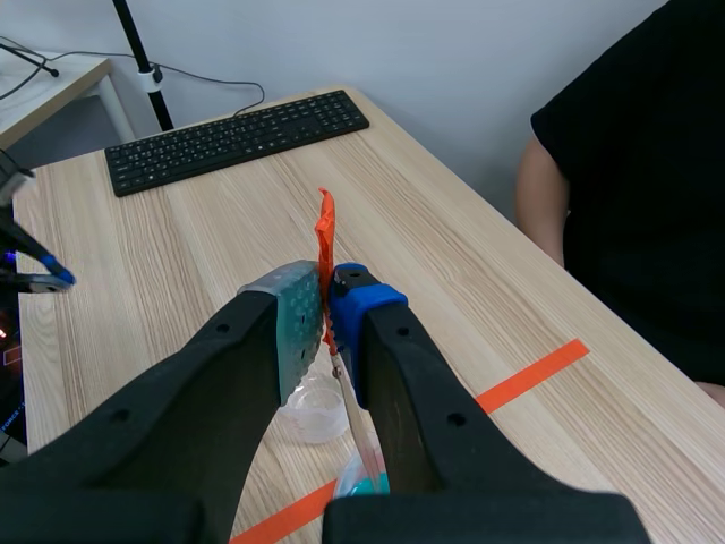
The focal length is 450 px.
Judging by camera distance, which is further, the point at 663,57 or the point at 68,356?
the point at 663,57

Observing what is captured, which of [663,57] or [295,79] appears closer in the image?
[663,57]

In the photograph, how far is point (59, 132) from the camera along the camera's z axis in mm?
1008

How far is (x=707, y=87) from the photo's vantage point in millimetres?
485

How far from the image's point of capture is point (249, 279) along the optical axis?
55.1cm

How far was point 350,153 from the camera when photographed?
72.3 cm

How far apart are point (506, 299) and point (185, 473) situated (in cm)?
49.8

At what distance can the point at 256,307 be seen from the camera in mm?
96

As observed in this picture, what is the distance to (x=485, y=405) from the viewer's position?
1.456 ft

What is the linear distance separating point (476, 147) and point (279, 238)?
1.713 feet

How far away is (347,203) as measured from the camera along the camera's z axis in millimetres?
643

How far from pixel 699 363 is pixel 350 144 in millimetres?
596

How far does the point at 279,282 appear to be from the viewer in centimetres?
10.9

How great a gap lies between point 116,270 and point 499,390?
48.3cm

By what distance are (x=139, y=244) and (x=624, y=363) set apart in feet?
1.998

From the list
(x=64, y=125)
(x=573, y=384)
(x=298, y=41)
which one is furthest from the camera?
(x=64, y=125)

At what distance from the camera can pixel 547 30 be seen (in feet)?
2.433

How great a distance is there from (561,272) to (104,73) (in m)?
0.995

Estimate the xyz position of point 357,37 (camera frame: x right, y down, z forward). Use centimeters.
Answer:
(-2.2, -42.4, 80.5)

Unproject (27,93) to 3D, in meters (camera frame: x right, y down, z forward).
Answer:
(-0.656, -0.339, 0.839)

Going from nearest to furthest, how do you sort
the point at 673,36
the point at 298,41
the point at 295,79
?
the point at 673,36 < the point at 298,41 < the point at 295,79

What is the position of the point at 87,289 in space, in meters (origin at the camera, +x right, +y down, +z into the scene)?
(-0.346, 0.024, 0.539)

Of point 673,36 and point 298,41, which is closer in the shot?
point 673,36
